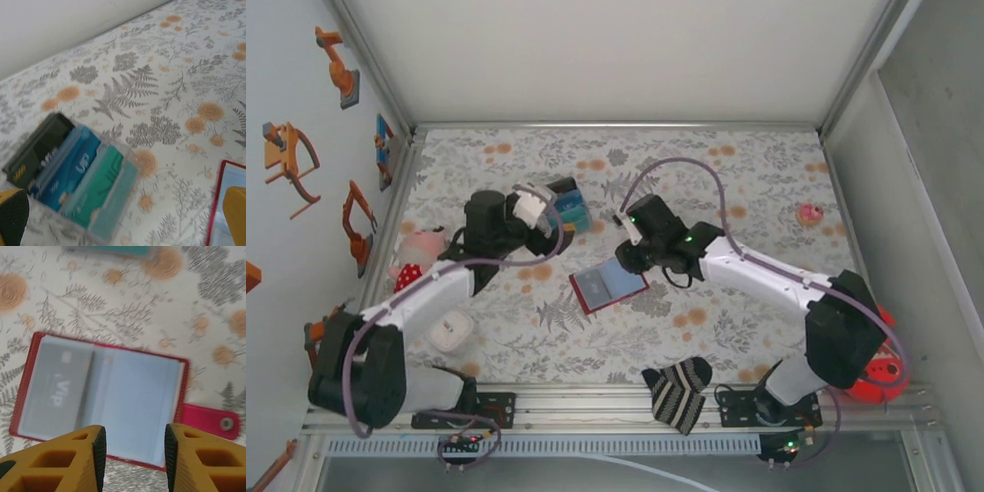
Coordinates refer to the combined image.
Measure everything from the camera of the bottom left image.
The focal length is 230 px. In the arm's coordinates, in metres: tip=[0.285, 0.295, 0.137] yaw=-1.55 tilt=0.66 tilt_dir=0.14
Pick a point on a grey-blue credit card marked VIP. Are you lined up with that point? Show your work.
Grey-blue credit card marked VIP: at (58, 388)
Going straight down, the gripper lands at: (147, 415)
Offset right in the picture ≈ -0.085 m
Offset up in the picture ≈ 0.025 m
Picture right, in the arm's axes = (cos(yaw), sin(yaw)) = (cos(-1.55), sin(-1.55)) = (0.021, -1.000)
Picture up, in the arm's axes = (-sin(yaw), cos(yaw)) = (1.000, 0.021)
Move = offset right × picture right + offset up × picture up = -0.085 × (0.021, -1.000) + 0.025 × (1.000, 0.021) = (0.023, 0.086) m
New position = tip + move = (0.285, 0.295) + (0.023, 0.086) = (0.308, 0.381) m
Length of the move = √(0.023² + 0.086²) = 0.089 m
Lined up (within 0.02 m)? 0.089 ≥ 0.02, so no
